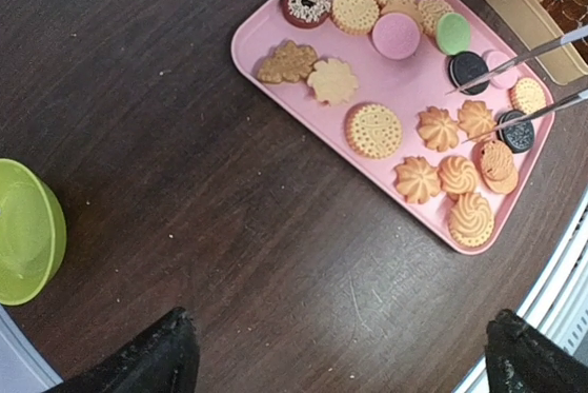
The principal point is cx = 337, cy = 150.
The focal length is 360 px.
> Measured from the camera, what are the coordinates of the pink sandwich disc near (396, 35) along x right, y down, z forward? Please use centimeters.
(5.4, -10.9, 32.0)
